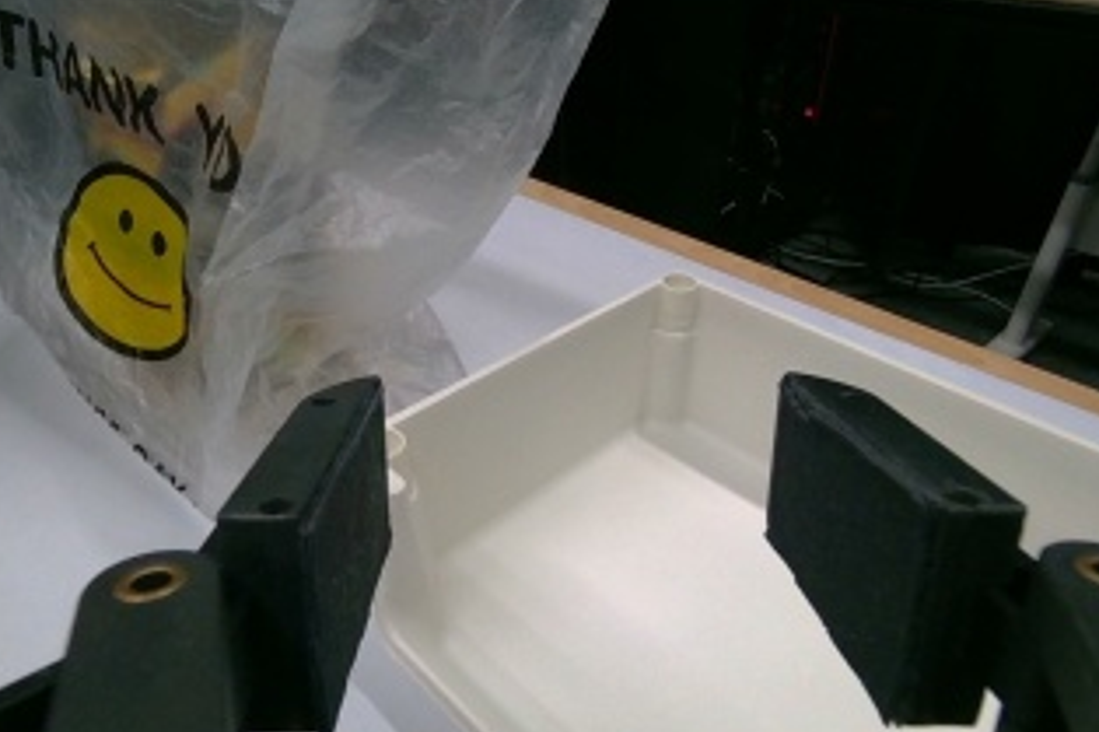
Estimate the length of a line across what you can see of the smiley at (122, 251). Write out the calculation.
True size ≈ 8.9 cm
Edge pixels: (122, 166), (122, 351)
Size in pixels = 351 − 166 = 185 px
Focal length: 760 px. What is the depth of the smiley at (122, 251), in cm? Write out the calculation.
Distance = focal length × true size ÷ size in pixels = 760 × 8.9 ÷ 185 = 36.6 cm
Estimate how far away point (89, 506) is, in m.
0.359
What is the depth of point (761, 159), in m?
1.865
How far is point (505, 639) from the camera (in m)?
0.296
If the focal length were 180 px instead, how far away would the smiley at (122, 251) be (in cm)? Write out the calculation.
Distance = focal length × true size ÷ size in pixels = 180 × 8.9 ÷ 185 = 8.7 cm
